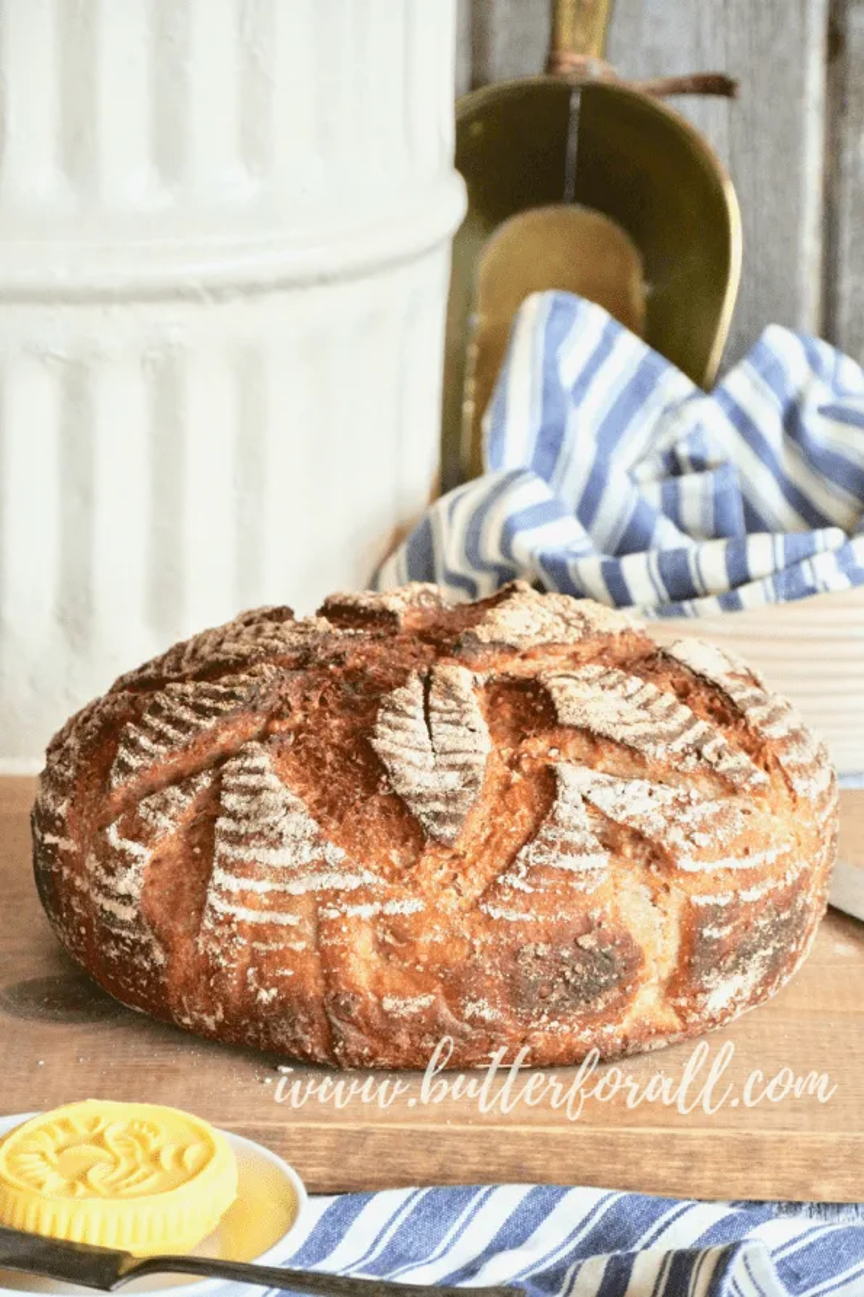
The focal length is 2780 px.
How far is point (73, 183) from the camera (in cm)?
102.6
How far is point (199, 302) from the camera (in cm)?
105.7
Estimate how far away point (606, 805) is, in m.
0.823
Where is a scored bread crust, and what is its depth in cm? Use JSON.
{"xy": [440, 832], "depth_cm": 81.4}
